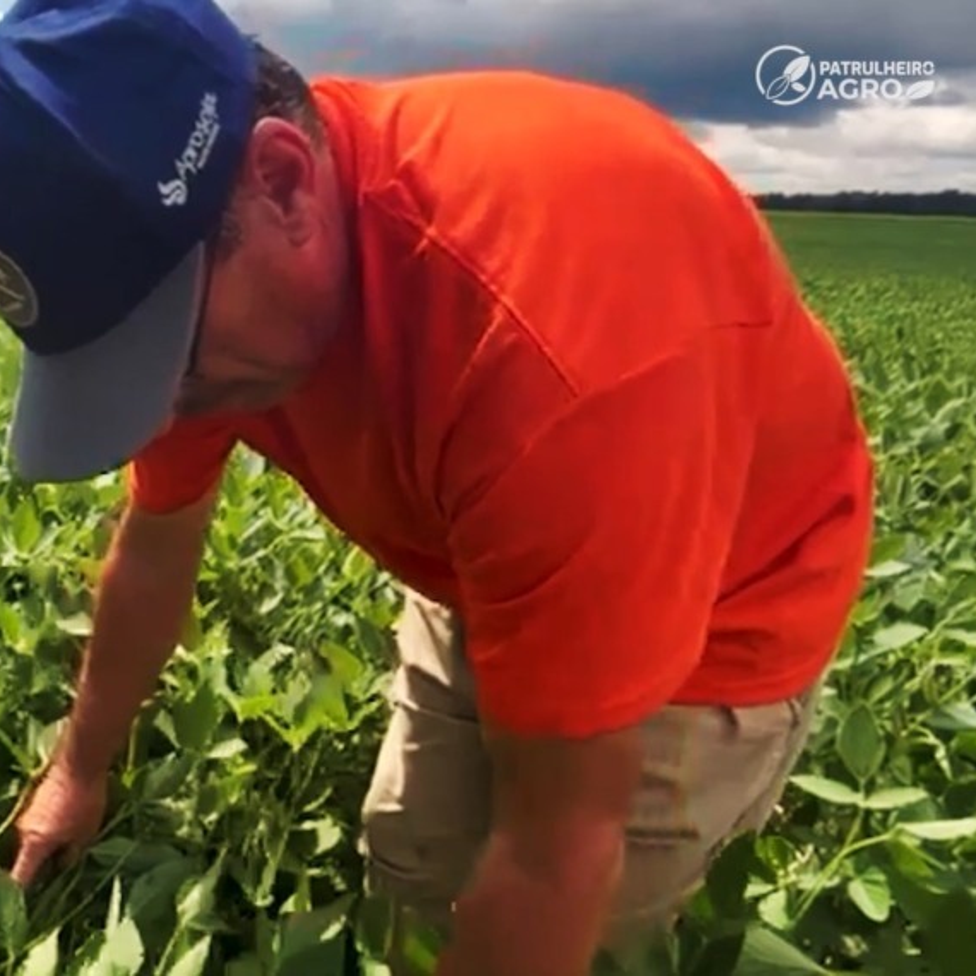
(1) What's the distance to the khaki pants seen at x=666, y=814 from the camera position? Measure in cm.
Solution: 181.4 cm.
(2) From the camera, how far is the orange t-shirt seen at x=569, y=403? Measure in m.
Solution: 1.337 m.
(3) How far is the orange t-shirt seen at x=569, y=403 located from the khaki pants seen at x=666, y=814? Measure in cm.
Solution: 57.5 cm.
